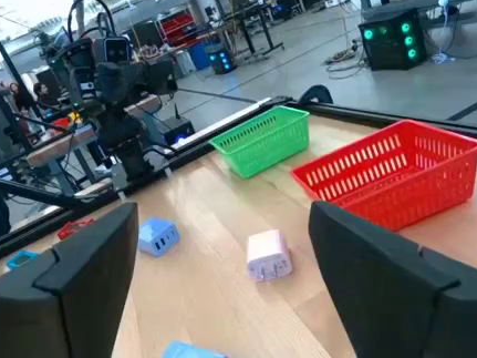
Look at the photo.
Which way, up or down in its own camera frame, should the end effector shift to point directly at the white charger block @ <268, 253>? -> Down, as the camera sees it.
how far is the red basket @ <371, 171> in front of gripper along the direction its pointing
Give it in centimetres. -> 29.3 cm from the fingertips.
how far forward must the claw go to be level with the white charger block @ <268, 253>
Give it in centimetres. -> That'd be 20.1 cm.
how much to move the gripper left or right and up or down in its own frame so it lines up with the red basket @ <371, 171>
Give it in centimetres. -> It's 19.7 cm right and 10.9 cm down in the gripper's frame.
